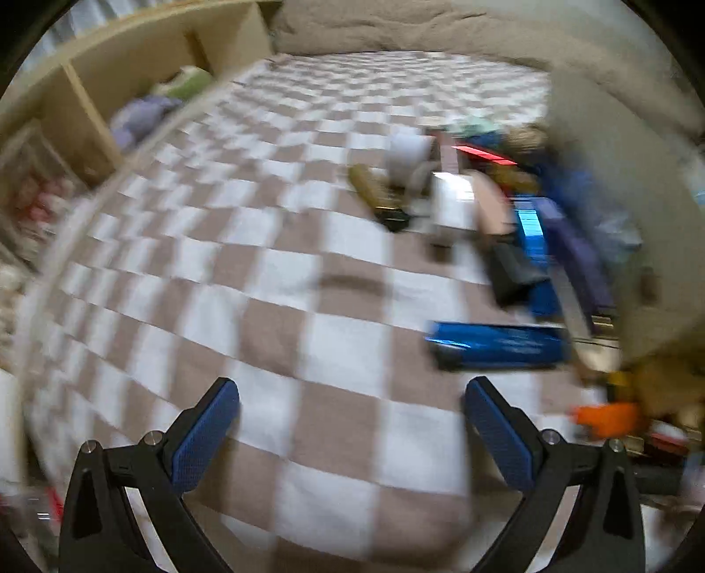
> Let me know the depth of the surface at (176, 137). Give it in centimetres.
31.8 cm
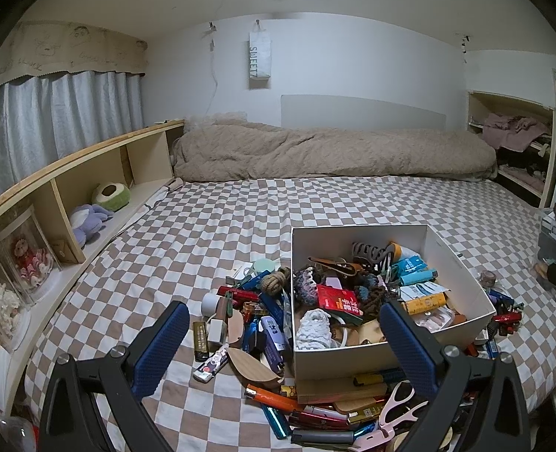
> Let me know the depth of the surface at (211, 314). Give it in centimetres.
36.8 cm
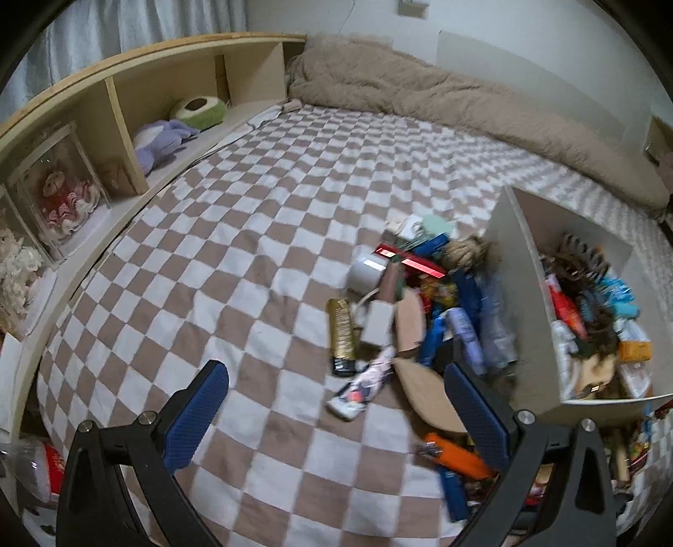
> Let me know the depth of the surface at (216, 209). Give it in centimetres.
35.9 cm
